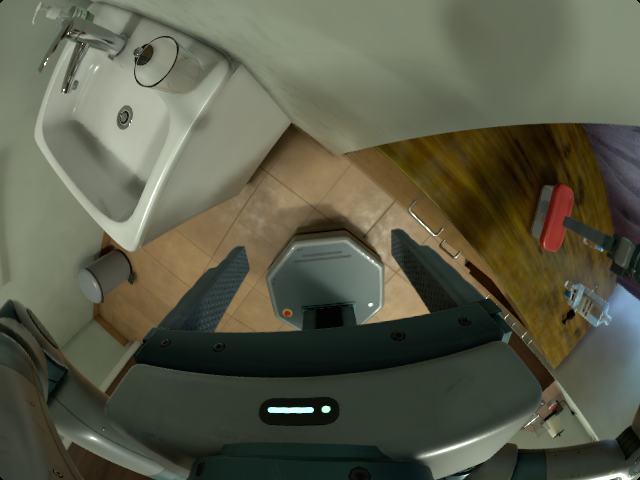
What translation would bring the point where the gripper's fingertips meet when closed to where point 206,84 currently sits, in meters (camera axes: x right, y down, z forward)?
(-0.181, -0.259, 0.091)

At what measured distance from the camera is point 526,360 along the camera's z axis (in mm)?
951

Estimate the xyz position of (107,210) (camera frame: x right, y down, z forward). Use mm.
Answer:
(-477, -66, 387)

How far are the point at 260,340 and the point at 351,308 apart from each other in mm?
1043

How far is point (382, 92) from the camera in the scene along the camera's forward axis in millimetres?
122

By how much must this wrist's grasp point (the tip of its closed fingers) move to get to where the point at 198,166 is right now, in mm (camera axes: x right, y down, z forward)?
(-268, -172, 261)

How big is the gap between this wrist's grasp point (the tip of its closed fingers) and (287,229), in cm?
106.4

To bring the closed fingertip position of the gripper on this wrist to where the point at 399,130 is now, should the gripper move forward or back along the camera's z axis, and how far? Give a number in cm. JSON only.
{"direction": "back", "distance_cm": 4.4}

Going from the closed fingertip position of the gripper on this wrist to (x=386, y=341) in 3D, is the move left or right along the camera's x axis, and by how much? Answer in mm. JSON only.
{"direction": "right", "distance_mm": 22}

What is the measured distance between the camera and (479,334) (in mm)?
59

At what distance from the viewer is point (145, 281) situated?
4.548 feet

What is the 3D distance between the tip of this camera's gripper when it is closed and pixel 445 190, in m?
0.358

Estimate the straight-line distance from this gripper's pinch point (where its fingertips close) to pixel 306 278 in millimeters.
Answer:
869

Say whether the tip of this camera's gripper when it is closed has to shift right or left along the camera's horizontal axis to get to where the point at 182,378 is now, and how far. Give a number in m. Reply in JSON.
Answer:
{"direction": "left", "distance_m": 0.039}

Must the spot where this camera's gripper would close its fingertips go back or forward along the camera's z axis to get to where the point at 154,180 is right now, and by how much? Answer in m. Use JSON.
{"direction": "forward", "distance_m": 0.142}

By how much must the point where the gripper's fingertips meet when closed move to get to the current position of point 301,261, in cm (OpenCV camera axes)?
(-7.8, 8.4, 82.3)

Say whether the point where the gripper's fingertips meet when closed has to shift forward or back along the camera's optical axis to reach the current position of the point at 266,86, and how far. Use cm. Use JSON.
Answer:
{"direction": "forward", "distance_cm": 21.2}

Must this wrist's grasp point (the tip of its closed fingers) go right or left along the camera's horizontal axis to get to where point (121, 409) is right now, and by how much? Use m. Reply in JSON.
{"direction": "left", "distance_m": 0.056}

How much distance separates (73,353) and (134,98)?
2.154 metres

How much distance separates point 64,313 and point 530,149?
8.411 feet
